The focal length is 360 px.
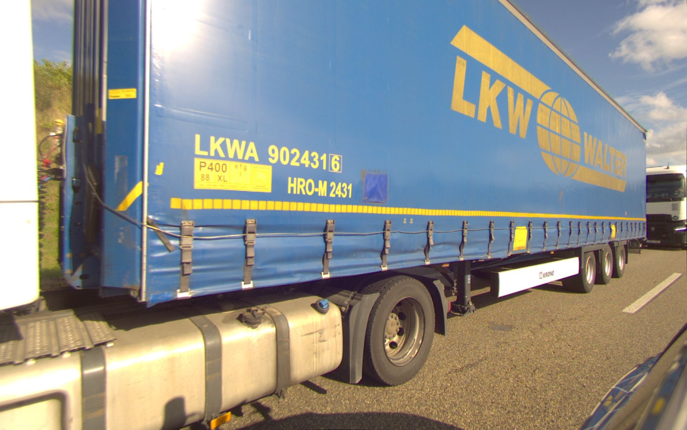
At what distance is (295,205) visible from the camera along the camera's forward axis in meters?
2.58

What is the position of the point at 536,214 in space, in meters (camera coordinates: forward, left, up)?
(5.00, -2.78, -0.05)

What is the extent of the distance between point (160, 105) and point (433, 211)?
2330mm

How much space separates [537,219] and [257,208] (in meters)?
4.24

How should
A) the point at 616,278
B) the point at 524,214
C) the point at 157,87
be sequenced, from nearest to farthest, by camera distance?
the point at 157,87 < the point at 524,214 < the point at 616,278

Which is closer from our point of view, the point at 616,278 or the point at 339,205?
the point at 339,205

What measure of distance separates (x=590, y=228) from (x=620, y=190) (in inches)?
100

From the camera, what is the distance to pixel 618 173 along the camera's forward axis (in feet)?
26.4

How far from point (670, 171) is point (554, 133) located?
631 inches

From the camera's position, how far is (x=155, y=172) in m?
1.78

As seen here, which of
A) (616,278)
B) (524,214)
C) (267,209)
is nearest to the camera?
(267,209)

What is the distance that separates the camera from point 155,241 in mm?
1773

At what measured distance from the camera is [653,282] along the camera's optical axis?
7860 millimetres

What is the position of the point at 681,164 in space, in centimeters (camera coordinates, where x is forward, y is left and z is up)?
(1619, -1563, 203)

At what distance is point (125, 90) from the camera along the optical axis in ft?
5.88

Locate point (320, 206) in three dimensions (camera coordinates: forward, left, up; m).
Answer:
(2.43, 0.12, 0.03)

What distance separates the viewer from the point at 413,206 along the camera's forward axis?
3.00 m

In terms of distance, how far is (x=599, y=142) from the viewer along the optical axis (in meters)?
7.08

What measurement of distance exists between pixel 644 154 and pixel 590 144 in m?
5.27

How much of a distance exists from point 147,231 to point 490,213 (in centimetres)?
353

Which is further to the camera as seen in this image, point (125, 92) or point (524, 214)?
point (524, 214)

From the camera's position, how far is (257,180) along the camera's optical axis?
2554 mm

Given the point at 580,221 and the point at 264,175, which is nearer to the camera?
the point at 264,175
